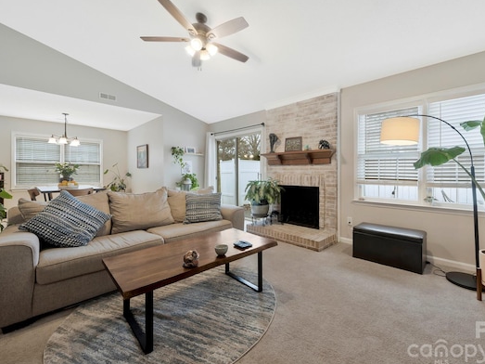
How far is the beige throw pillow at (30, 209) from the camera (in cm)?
223.4
